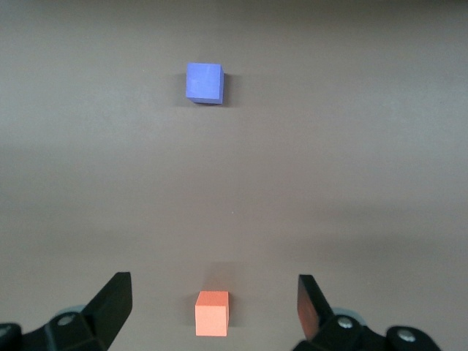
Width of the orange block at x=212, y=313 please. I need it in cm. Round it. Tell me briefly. Around 7 cm, I'd say.
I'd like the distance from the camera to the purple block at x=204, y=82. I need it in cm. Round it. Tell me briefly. 49 cm from the camera.
